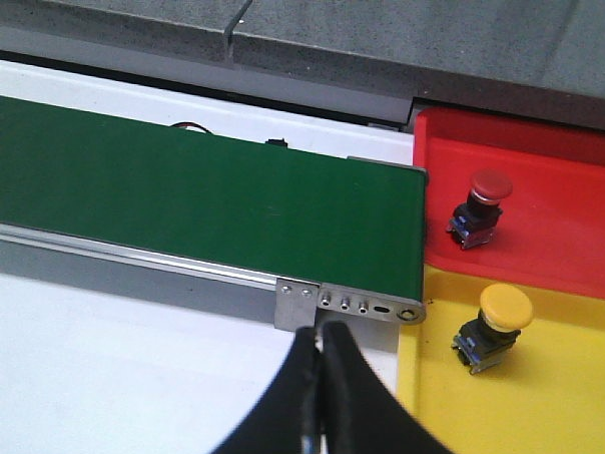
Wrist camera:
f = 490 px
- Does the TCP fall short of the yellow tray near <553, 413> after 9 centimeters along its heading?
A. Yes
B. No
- A. Yes
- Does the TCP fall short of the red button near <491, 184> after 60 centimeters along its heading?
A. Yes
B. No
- B. No
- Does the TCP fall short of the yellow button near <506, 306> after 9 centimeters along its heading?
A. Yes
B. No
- A. Yes
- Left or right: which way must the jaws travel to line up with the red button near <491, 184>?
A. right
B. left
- A. right
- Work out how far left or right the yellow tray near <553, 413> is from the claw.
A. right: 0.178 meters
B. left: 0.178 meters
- A. right: 0.178 meters
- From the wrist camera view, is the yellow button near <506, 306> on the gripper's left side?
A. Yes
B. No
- B. No
